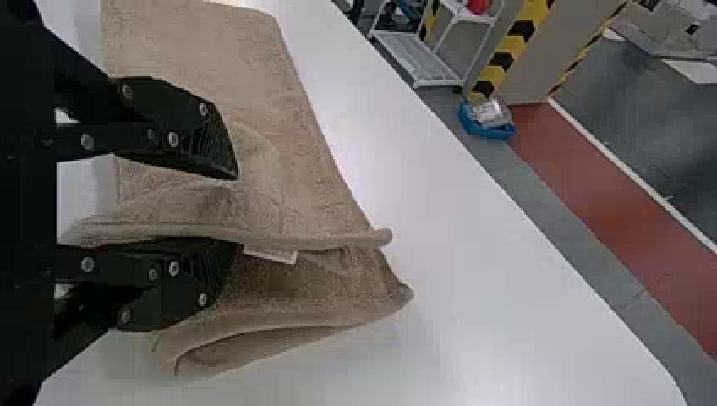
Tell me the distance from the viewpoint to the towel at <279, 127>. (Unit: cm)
Somewhere near 33.7cm.

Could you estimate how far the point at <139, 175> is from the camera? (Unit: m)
Around 0.258m.

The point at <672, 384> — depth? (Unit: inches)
About 12.0in from the camera.

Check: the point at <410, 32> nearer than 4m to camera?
Yes

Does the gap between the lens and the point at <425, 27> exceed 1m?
Yes

